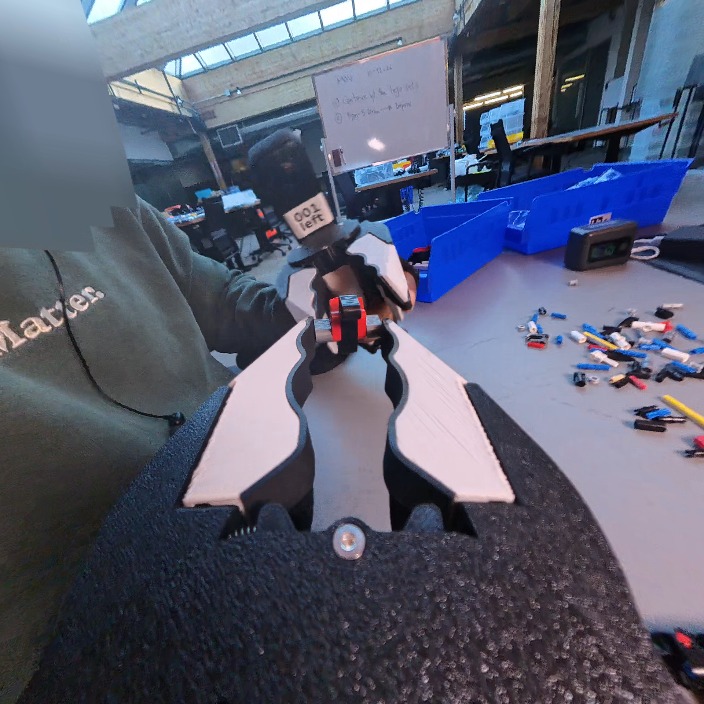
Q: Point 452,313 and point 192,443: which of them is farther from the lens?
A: Point 452,313.
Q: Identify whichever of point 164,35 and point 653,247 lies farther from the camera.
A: Point 164,35.
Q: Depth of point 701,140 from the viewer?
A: Roughly 371.4 centimetres.
